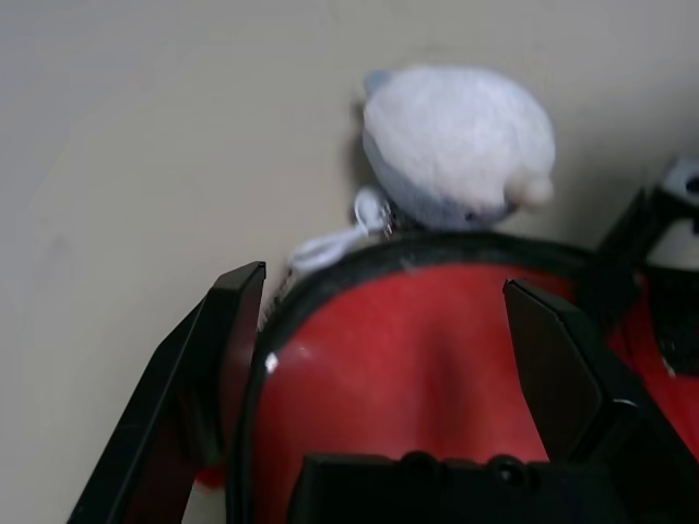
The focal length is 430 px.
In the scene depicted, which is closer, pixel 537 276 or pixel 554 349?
pixel 554 349

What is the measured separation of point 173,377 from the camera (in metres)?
0.078

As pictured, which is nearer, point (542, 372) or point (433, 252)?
point (542, 372)

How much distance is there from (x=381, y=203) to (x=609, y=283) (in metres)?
0.105

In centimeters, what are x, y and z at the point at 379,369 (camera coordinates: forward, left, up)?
(17.2, -1.2, -4.2)

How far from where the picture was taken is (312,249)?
0.668 ft

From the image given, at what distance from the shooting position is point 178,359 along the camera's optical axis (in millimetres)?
81

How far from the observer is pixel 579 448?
0.085m

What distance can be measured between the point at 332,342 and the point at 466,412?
0.195 feet

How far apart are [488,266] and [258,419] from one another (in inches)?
4.50

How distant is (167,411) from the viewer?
7.2 centimetres

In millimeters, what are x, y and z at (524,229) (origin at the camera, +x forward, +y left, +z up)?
(221, -90, 18)

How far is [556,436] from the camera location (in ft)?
0.307

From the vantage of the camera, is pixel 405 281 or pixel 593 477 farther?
pixel 405 281

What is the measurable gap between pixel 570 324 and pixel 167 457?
0.278 feet

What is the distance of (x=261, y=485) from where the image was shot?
15.3cm

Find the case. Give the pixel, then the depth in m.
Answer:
(416,359), 0.175 m

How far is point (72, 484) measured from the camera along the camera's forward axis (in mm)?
161
